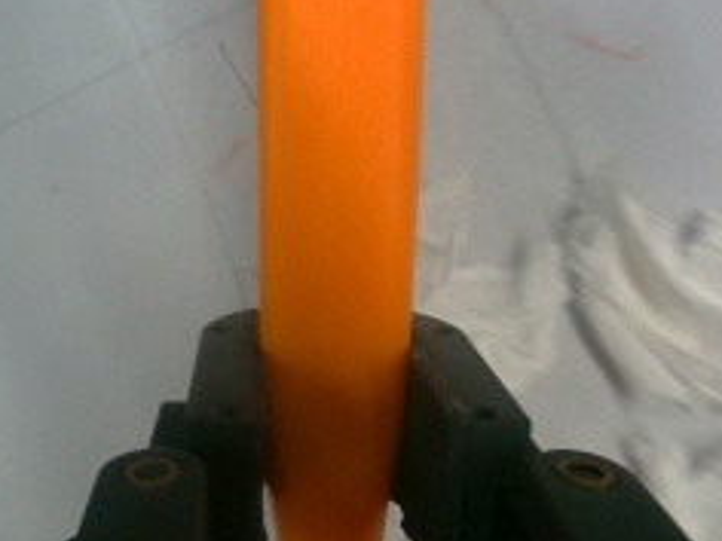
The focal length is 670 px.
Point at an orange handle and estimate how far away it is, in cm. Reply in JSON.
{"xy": [338, 7], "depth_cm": 8.1}
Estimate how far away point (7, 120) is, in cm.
19.8
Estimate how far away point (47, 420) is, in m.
0.19
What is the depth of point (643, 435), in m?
0.16
